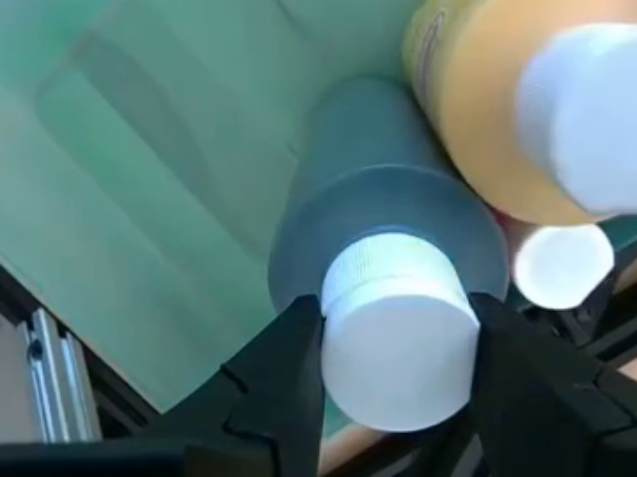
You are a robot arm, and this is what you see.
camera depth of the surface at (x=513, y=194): 11 cm.
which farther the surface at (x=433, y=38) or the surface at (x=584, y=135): The surface at (x=433, y=38).
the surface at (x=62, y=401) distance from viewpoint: 27 cm.
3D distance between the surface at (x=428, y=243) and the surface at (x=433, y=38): 5 cm.
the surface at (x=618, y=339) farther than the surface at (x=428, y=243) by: 15 cm.
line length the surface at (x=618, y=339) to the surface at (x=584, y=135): 21 cm.
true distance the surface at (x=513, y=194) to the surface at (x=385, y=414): 5 cm.
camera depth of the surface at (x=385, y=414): 10 cm.
